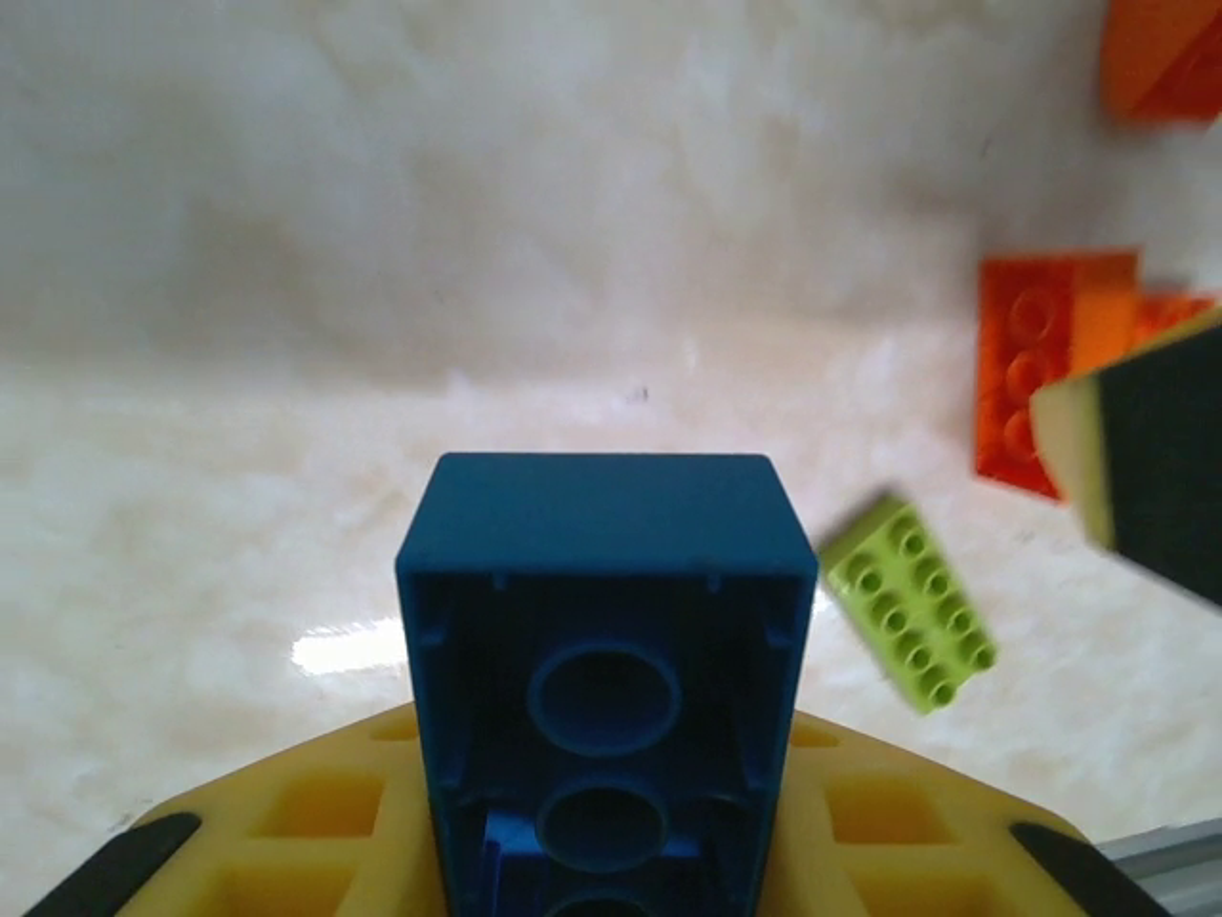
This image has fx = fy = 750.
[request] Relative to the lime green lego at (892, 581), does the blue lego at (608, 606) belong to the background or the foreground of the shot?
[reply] the foreground
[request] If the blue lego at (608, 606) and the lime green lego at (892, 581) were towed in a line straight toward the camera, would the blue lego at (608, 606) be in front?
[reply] yes
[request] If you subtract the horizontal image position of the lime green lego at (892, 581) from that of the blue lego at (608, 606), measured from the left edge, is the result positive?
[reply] no
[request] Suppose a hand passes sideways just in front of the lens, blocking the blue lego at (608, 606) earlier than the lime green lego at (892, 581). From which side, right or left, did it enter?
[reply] left
